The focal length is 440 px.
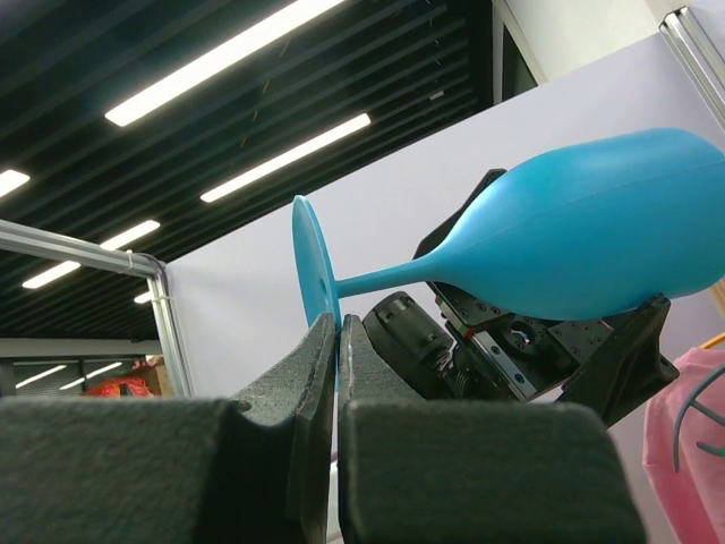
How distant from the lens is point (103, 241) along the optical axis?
9.539 ft

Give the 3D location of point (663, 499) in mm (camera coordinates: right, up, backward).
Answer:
(336, -254, -482)

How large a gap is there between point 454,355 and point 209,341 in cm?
65.4

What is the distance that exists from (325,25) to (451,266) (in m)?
2.110

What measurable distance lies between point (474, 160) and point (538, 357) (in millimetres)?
554

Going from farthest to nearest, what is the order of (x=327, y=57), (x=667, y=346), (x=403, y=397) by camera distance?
(x=327, y=57)
(x=667, y=346)
(x=403, y=397)

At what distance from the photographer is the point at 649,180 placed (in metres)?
0.157

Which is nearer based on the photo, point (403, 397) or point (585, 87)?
point (403, 397)

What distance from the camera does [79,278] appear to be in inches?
129.85

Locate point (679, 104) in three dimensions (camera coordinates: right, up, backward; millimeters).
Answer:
(501, 257, -682)

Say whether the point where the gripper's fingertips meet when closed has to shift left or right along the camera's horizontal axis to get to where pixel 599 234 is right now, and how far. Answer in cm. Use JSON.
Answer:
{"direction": "right", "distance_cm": 9.1}

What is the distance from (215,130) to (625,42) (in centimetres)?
183.7

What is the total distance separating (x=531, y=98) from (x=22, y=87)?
193.6cm

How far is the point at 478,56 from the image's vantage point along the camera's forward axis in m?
2.434

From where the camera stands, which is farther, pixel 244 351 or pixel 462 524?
pixel 244 351

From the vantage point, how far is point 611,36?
1.170 meters

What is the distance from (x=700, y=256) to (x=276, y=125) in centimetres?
249.3

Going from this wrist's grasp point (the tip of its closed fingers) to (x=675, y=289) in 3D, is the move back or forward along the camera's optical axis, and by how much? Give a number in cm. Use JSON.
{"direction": "forward", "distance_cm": 2.4}

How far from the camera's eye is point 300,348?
112mm

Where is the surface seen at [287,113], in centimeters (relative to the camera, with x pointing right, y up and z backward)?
(-38.7, 83.3, -236.1)

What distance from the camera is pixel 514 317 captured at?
11.11 inches

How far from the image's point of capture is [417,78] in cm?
249.7

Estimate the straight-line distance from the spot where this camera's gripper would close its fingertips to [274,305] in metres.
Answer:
0.699

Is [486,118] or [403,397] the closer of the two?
[403,397]

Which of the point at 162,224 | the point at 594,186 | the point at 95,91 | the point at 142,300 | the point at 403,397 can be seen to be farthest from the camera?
the point at 142,300

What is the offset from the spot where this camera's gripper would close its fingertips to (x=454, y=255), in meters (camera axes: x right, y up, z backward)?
(0.042, 0.025, -0.016)

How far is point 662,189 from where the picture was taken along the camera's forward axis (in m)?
0.156
